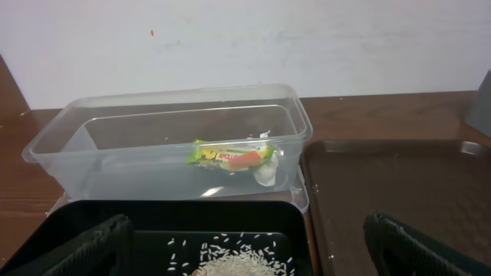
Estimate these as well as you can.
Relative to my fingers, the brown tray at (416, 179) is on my right.
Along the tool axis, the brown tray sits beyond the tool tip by 21 centimeters.
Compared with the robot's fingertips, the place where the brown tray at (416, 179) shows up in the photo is higher.
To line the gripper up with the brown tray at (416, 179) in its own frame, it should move 24 centimeters right and 13 centimeters down.
